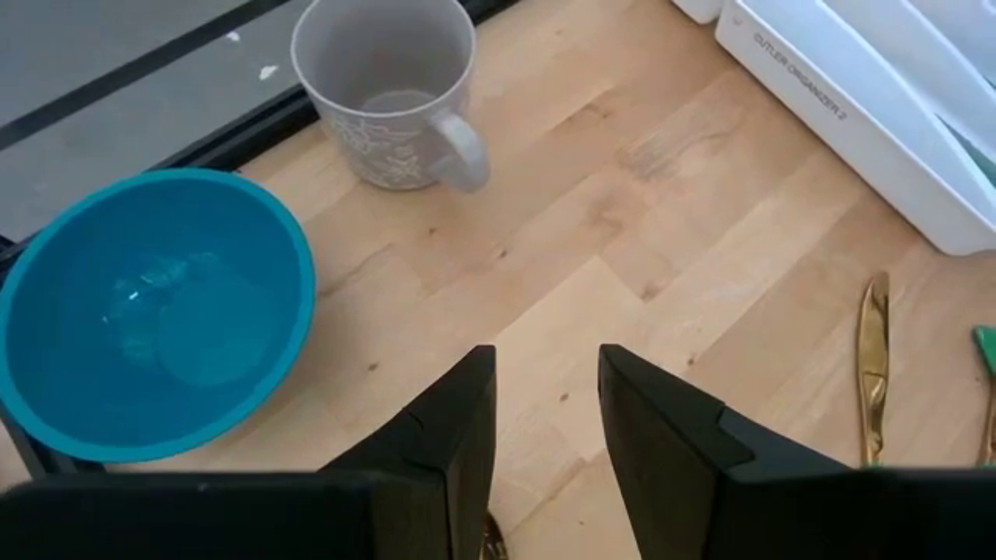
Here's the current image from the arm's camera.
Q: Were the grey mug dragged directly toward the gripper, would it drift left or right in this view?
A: Right.
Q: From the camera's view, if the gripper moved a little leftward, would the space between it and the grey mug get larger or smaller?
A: Smaller.
